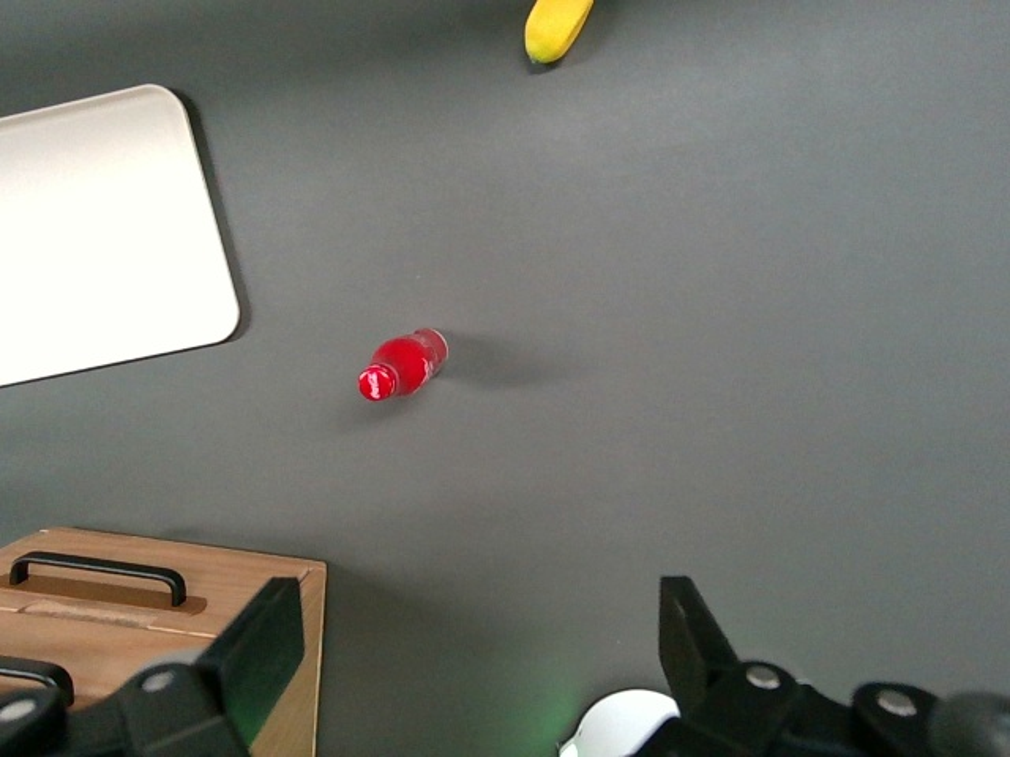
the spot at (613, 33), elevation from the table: 0.0 in
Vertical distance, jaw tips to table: 19.7 in
